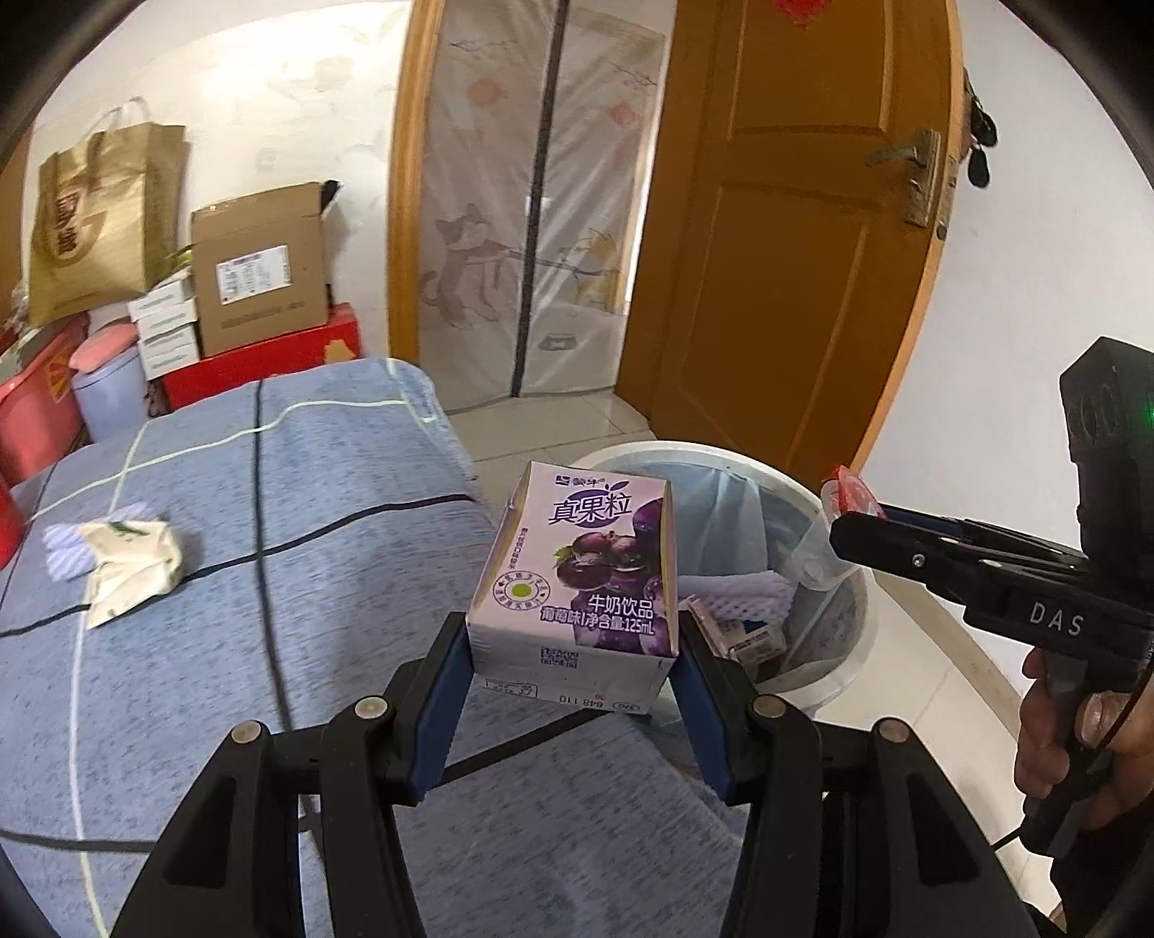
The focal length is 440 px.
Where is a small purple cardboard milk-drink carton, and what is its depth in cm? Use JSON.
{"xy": [575, 600], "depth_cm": 10.7}
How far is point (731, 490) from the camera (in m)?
0.368
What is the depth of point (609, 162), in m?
1.076
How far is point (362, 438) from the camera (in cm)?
32.3
